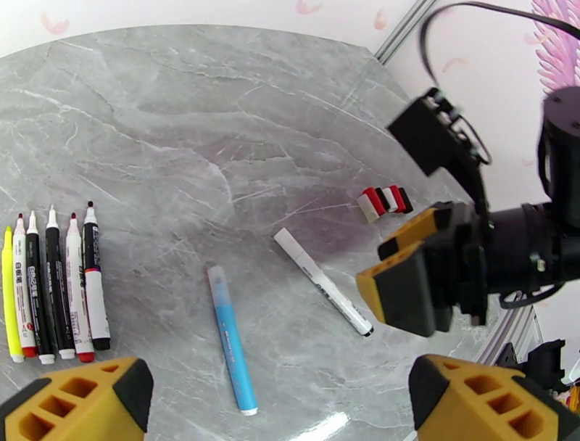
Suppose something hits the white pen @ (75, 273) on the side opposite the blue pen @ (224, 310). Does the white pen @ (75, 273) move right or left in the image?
right
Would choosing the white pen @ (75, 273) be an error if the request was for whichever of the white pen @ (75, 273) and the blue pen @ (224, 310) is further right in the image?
yes
